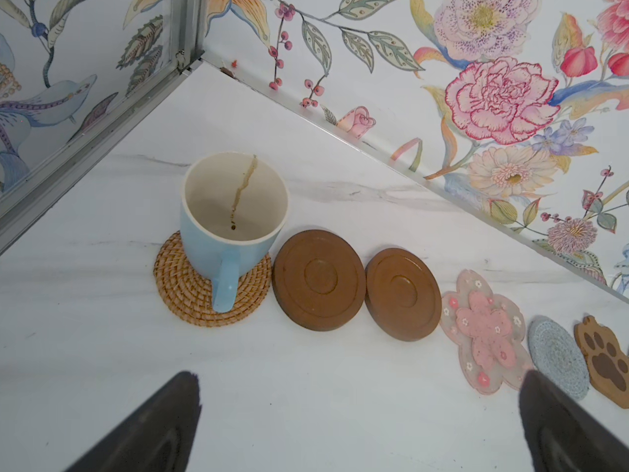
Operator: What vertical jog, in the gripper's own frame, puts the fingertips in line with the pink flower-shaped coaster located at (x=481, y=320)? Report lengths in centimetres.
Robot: Down 25.2 cm.
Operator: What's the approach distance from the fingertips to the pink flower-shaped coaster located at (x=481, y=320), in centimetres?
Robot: 27.7 cm.
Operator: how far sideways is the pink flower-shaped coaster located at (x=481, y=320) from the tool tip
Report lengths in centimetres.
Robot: Right 17.1 cm.
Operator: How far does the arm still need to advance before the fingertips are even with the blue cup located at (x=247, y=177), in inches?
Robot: 8.6 in.
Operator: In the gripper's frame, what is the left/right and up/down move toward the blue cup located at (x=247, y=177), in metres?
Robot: Left 0.098 m and down 0.028 m.
